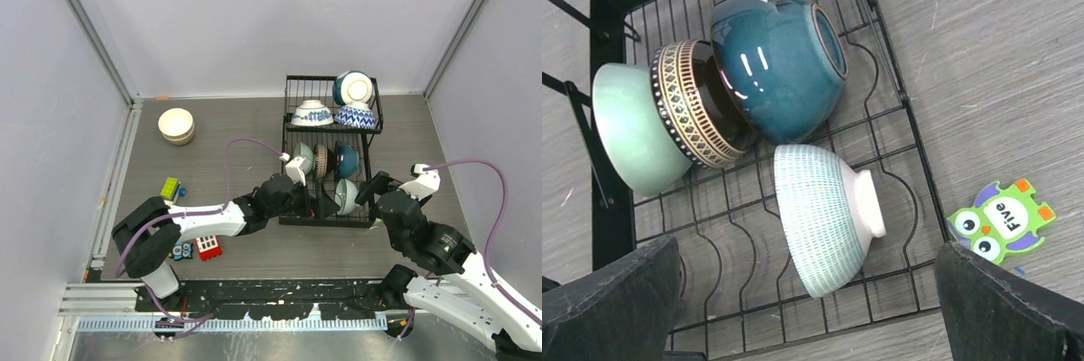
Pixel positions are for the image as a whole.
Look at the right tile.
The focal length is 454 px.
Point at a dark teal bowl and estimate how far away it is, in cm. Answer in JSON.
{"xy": [781, 50], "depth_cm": 30.9}
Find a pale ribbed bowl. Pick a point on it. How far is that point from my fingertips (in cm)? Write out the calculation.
Where the fingertips would meet: at (806, 252), depth ≈ 14.9 cm
Pale ribbed bowl: at (827, 217), depth ≈ 27.6 cm
Ahead = object depth - fingertip depth = 27.6 - 14.9 = 12.7 cm
Right of the fingertips ≈ 1.1 cm
Down from the fingertips ≈ -0.5 cm
Distance = sqrt(ahead^2 + right^2 + down^2) = sqrt(12.7^2 + 1.1^2 + (-0.5)^2) = 12.8 cm
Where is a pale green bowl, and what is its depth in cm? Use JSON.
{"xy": [634, 129], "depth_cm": 35.1}
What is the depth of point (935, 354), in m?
0.332
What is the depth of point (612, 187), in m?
0.415
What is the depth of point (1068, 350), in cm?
7.3
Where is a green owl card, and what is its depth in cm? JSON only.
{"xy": [1002, 220], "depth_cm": 32.1}
